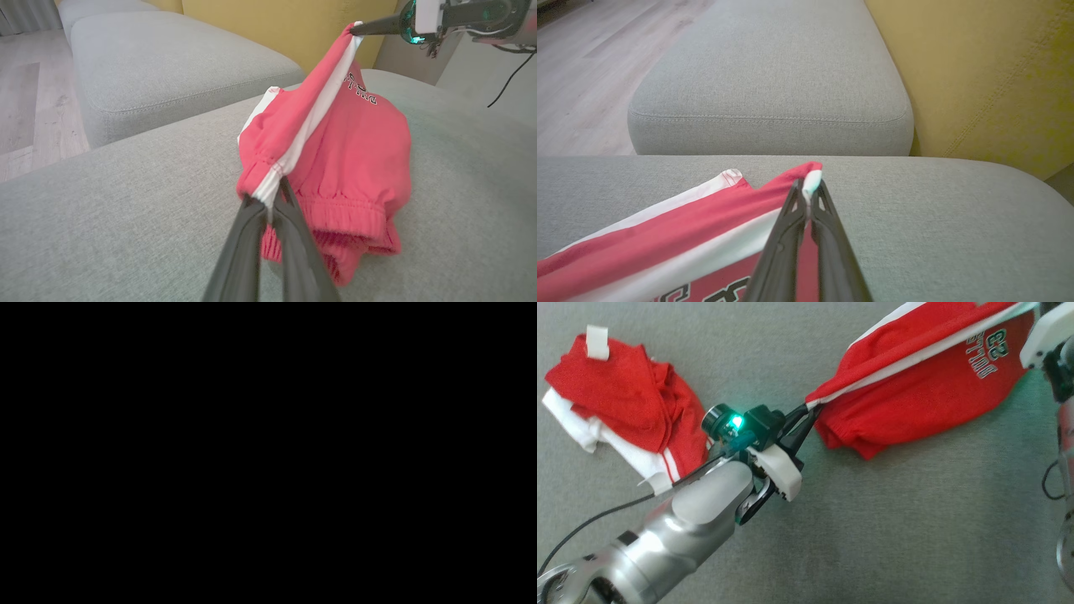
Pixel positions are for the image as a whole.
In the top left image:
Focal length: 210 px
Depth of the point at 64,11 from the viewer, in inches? About 48.0 in.
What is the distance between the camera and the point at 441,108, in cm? Depth: 35.2 cm.
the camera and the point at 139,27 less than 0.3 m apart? no
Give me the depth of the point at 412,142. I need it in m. Depth: 0.254 m.
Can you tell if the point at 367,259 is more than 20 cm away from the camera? no
